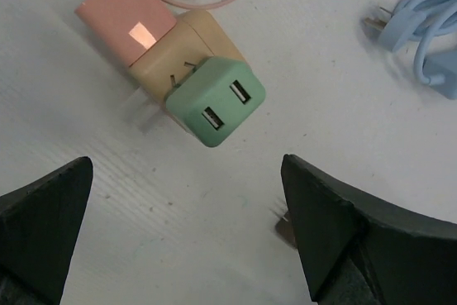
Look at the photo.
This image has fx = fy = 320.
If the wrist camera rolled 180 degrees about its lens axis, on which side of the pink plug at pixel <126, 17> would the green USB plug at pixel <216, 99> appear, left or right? left
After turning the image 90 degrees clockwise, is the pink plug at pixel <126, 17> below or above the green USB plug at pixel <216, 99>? above
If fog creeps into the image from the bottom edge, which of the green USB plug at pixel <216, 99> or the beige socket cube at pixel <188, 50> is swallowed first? the green USB plug
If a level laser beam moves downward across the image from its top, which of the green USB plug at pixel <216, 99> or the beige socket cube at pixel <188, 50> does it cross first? the beige socket cube
